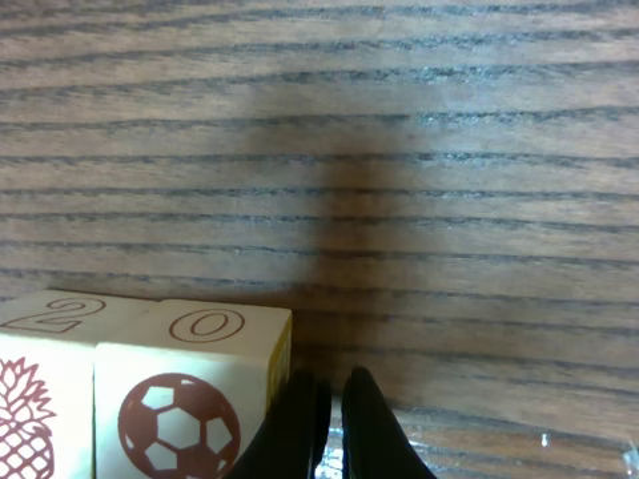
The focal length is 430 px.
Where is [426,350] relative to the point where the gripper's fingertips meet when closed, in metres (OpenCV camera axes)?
(0.025, -0.009, 0.004)

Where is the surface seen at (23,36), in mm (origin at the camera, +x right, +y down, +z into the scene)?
(-66, -46, 96)

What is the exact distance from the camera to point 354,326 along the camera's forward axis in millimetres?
99

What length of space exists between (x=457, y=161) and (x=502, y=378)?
50mm

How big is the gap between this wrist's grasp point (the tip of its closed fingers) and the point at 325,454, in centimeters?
1.8

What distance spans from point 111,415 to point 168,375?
1.3 centimetres

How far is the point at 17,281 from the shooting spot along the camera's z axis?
0.104 m

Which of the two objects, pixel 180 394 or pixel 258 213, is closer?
pixel 180 394

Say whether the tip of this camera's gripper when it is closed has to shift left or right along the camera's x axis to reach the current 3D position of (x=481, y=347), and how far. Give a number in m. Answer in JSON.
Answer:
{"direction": "right", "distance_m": 0.037}

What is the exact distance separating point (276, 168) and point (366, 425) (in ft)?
0.182

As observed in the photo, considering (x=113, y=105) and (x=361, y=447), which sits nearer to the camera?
(x=361, y=447)

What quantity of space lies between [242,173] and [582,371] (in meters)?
0.089

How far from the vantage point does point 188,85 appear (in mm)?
95

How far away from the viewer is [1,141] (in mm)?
100

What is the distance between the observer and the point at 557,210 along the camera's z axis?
0.092 metres

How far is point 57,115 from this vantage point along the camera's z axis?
0.322 ft

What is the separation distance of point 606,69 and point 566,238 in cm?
3.6

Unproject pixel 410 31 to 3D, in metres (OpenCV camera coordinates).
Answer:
(0.019, -0.043, 0.090)

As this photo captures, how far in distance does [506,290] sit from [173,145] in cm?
8.1

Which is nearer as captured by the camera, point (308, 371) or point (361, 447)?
point (361, 447)

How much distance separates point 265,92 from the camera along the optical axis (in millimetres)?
94

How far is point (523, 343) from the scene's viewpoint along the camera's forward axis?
0.317ft

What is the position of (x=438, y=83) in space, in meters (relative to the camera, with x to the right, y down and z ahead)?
(0.025, -0.033, 0.091)

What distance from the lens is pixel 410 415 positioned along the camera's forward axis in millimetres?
101
